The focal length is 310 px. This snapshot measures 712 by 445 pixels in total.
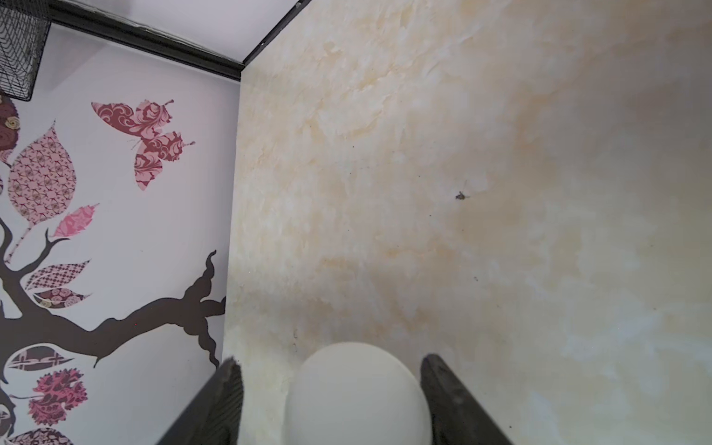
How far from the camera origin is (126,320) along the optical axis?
23.42 inches

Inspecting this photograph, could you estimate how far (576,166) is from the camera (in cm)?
20.0

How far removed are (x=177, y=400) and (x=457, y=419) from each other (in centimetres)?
77.7

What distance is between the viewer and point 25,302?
0.50m

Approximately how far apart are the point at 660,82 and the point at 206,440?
245 mm

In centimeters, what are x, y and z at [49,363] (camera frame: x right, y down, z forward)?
(-53.5, 23.0, 52.2)

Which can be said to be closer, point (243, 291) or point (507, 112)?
point (507, 112)

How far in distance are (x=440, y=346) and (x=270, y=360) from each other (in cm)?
31.4

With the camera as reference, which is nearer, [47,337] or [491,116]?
[491,116]

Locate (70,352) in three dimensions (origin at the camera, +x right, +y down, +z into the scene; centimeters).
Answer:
(-51.6, 21.9, 54.0)

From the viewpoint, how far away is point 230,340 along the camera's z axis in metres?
0.62

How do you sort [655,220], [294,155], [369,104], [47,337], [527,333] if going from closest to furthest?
[655,220], [527,333], [369,104], [294,155], [47,337]

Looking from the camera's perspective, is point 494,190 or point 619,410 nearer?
point 619,410

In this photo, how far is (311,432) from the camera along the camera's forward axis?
0.09 m

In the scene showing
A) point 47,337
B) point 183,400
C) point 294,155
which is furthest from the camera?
point 183,400

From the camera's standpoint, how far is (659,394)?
0.577 ft

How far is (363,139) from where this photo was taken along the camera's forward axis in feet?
1.14

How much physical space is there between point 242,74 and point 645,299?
0.71 m

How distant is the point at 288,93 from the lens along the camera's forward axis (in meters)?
0.49

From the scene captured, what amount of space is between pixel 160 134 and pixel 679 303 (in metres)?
0.75

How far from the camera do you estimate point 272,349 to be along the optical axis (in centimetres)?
48.7

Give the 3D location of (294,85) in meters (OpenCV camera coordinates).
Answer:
(-0.099, -0.203, 0.470)

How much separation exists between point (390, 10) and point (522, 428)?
354 mm
